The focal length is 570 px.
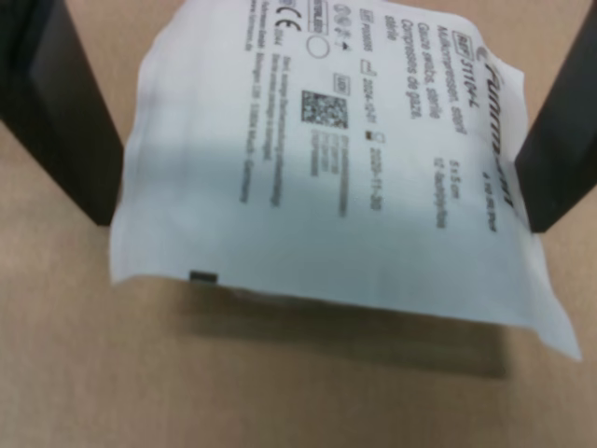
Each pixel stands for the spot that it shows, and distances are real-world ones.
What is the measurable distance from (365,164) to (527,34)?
0.095 m

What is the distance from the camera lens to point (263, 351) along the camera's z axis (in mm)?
113

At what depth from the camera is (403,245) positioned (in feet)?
0.326

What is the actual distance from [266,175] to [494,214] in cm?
4.4

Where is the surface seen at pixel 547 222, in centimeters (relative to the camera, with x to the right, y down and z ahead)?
(4.7, 0.0, 11.1)

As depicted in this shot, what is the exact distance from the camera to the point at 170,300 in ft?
0.376

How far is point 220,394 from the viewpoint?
108 mm

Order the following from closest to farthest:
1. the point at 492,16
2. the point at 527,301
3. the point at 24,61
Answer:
the point at 24,61 < the point at 527,301 < the point at 492,16

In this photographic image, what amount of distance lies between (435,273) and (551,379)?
41 mm

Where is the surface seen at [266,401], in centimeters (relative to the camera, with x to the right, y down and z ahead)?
(-0.6, 3.4, 10.8)

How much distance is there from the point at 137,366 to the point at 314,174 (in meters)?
0.049

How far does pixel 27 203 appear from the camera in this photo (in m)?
0.118

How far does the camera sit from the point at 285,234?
0.312 feet

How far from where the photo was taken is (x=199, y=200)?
0.095 m

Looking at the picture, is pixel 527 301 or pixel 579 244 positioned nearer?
pixel 527 301

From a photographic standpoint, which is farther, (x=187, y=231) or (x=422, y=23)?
(x=422, y=23)

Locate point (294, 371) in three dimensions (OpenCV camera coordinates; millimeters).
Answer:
(-1, 29, 112)

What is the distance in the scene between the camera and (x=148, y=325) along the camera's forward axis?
112 millimetres

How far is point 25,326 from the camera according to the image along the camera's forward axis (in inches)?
4.21

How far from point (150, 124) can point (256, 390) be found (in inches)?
2.08

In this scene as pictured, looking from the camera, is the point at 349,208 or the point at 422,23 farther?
the point at 422,23

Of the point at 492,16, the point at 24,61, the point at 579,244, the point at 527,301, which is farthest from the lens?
the point at 492,16

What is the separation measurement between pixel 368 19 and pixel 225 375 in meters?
0.077
